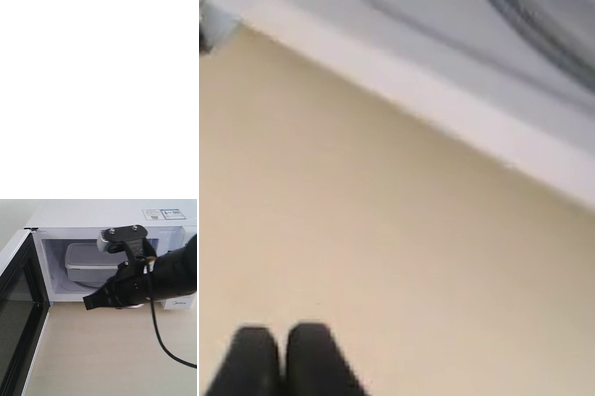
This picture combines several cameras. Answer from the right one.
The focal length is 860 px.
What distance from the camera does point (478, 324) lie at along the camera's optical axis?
29.1cm

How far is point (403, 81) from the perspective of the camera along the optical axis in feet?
0.929

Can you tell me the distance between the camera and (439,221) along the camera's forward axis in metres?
0.305

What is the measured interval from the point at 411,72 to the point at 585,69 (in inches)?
2.05

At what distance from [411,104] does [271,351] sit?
0.191 m

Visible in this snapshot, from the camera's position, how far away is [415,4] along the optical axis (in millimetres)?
284

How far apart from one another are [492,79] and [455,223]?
57 mm

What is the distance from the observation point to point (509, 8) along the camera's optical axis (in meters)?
0.279

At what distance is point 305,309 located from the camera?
0.962 ft

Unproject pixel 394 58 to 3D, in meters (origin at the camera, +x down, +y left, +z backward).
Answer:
(-0.045, 0.001, -0.278)

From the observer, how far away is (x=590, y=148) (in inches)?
10.26

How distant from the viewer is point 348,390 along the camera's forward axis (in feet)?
0.320

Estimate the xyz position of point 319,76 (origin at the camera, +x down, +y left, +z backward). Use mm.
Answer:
(-47, 30, -329)

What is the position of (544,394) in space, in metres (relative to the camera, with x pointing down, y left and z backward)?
(0.061, -0.045, -0.282)

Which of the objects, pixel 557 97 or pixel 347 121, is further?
pixel 347 121

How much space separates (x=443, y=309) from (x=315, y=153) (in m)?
0.073

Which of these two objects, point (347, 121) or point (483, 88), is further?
point (347, 121)

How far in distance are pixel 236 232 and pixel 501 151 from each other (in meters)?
0.096

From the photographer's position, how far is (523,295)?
294 millimetres

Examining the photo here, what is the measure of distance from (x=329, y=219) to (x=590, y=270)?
88mm
